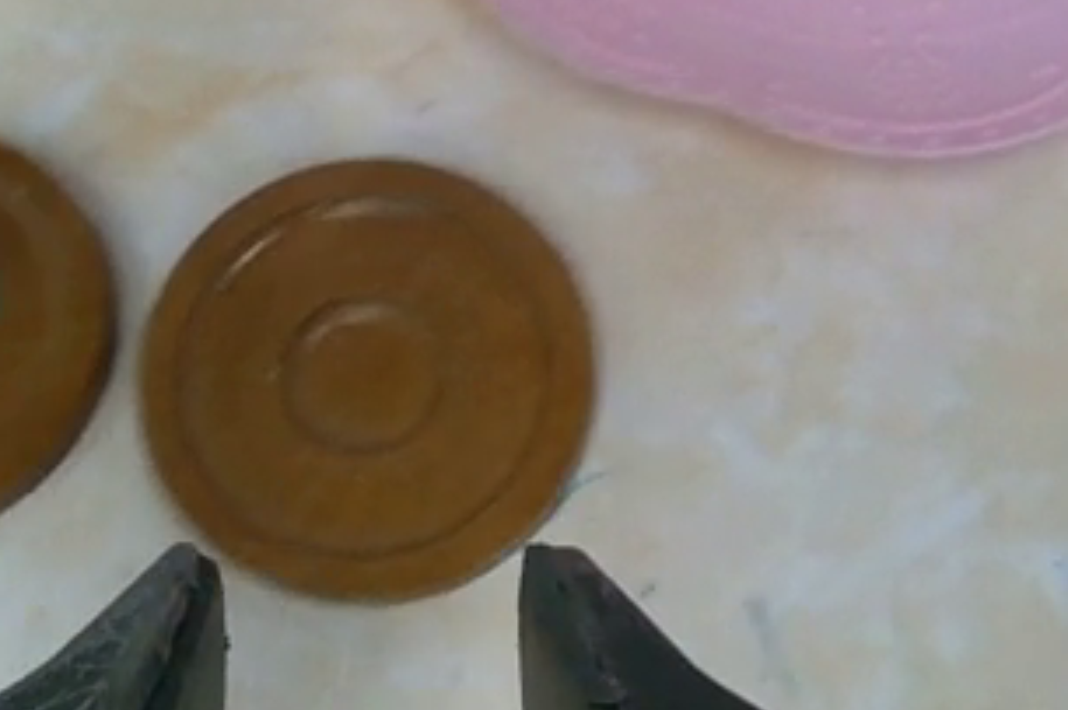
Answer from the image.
> Can the hand, opened 20 centimeters, get around the brown coaster at pixel [369, 327]?
yes
> Depth estimate for the brown coaster at pixel [369, 327], please. (in cm)
36.2 centimeters
